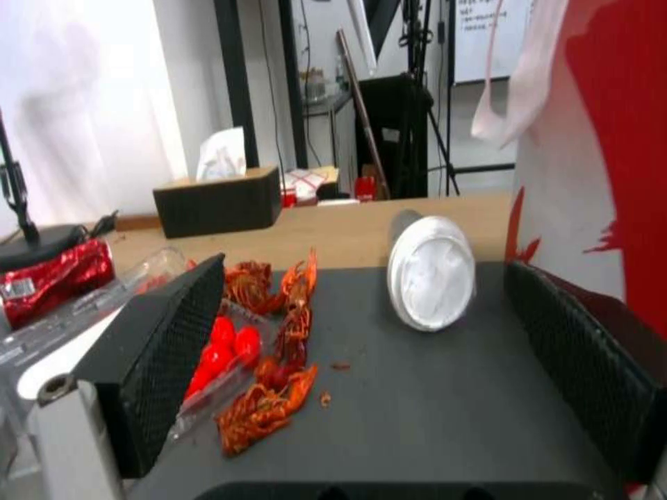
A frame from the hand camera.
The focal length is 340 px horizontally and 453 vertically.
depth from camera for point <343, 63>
244.7 centimeters
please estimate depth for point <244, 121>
83.4 centimeters
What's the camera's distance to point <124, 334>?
7.9 centimeters
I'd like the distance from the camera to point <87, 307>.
37.6 centimeters
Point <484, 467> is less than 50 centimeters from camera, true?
yes
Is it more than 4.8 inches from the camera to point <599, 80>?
yes
